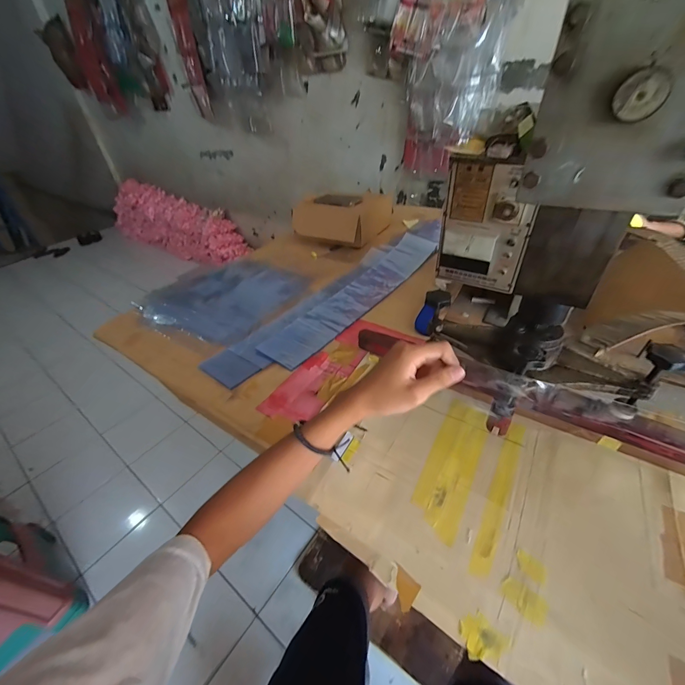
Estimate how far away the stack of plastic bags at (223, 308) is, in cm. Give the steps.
Edges: (139, 309), (308, 280)
Actual size ~ 44.4 cm
Size in the image = sqrt((308 - 139)**2 + (309 - 280)**2) = 171 px
Focal length ~ 310 px
Distance = focal length * actual size / size in the image = 310 * 44.4 / 171 = 80.5 cm
